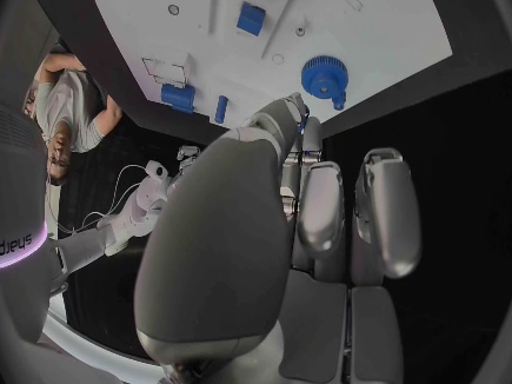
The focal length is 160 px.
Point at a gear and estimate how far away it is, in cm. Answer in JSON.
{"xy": [321, 78], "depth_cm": 16.6}
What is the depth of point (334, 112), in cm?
25.2
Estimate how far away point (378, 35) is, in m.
0.11
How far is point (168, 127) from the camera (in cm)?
49.3
